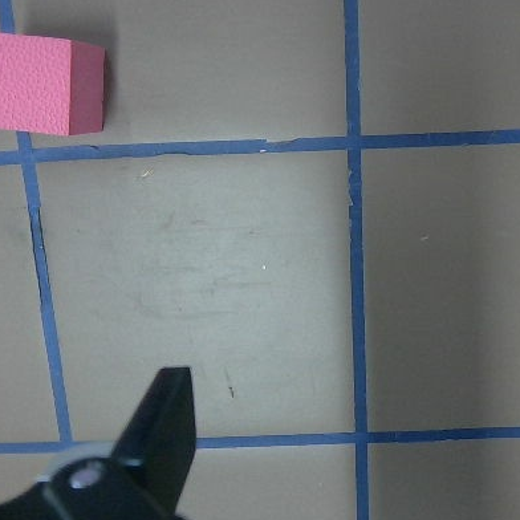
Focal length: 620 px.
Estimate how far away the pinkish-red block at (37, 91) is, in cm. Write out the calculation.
Physical size ≈ 6.0 cm
Endpoints: (33, 133), (43, 35)
Size in the image = √((43 - 33)² + (133 - 35)²) = 99 px
Depth = focal length · physical size / size in the image = 620 · 6.0 / 99 = 37.6 cm
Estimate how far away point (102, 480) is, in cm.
9.7
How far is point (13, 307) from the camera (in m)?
0.480
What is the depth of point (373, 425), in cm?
50.1
